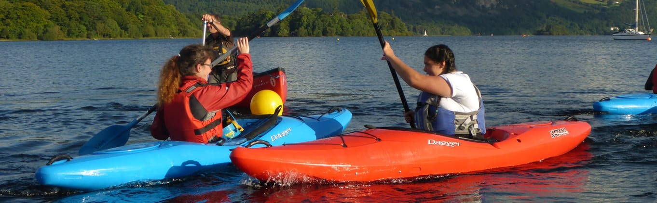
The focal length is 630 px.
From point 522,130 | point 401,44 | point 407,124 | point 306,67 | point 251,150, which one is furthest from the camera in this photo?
point 401,44

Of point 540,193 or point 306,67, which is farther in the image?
point 306,67

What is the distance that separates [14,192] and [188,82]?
197 centimetres

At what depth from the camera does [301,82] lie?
773 inches

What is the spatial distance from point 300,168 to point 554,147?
3.29 m

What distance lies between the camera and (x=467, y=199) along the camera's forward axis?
5.66 m

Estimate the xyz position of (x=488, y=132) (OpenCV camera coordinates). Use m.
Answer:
(1.85, 0.36, 7.25)

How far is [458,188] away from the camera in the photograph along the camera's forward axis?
598 centimetres

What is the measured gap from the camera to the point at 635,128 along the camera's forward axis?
9.26 m

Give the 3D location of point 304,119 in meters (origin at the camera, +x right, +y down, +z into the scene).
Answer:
(-0.30, 0.23, 7.85)

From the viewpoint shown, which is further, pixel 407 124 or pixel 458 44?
pixel 458 44

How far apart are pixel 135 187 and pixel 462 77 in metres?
3.25

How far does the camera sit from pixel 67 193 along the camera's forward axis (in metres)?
5.71

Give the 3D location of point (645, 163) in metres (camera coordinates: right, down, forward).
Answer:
(3.60, 0.70, 7.12)

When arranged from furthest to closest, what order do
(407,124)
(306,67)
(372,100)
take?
(306,67) > (372,100) > (407,124)

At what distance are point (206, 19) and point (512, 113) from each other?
19.9 feet

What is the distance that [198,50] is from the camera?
5.67 m

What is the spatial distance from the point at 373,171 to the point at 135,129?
5.20 meters

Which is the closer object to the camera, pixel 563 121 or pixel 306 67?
pixel 563 121

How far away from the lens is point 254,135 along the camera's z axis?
6727 mm

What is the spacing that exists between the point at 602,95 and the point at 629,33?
71593 mm

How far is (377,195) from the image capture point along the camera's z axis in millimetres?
5719

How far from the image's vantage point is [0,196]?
5789mm
